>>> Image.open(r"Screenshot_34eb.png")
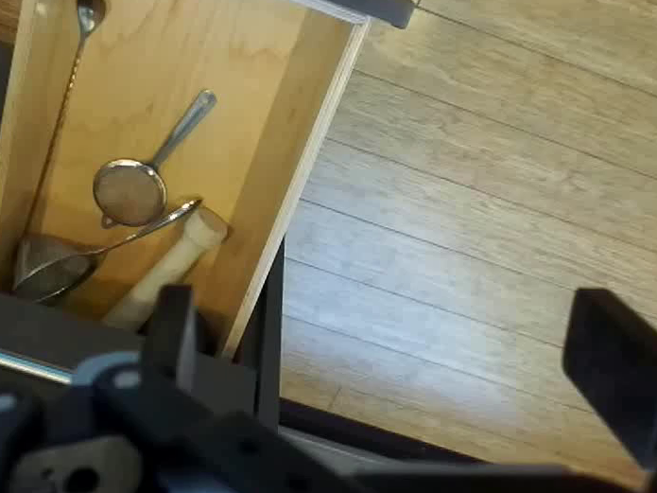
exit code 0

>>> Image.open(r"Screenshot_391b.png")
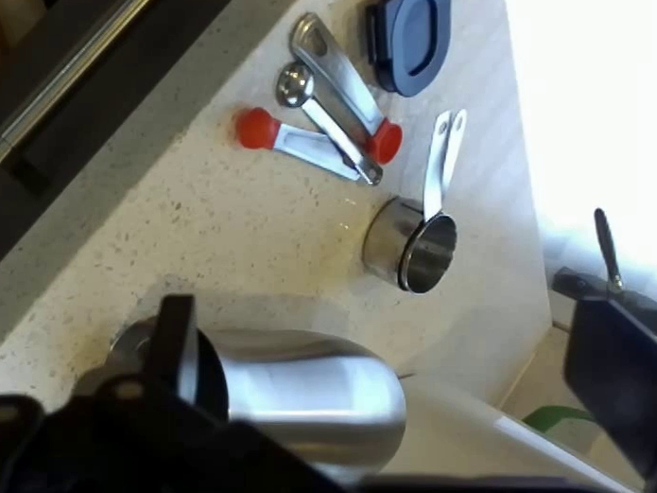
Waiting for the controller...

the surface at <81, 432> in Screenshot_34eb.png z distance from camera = 108 millimeters
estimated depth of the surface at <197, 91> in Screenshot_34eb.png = 647 millimeters
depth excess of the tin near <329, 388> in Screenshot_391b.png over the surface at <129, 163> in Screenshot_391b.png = 51 millimeters
